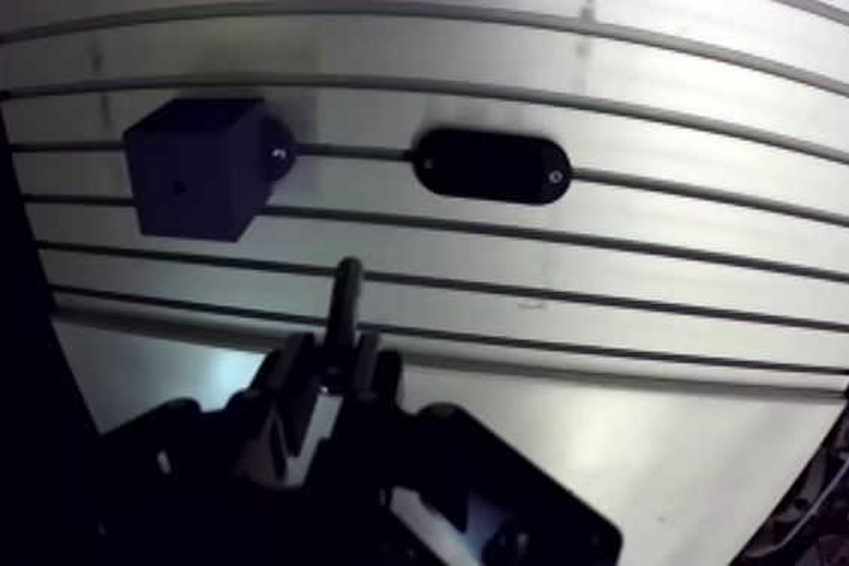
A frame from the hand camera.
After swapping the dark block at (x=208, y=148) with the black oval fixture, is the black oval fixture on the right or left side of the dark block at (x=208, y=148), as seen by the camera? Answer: left
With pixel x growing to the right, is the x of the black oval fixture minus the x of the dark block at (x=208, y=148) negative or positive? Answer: positive
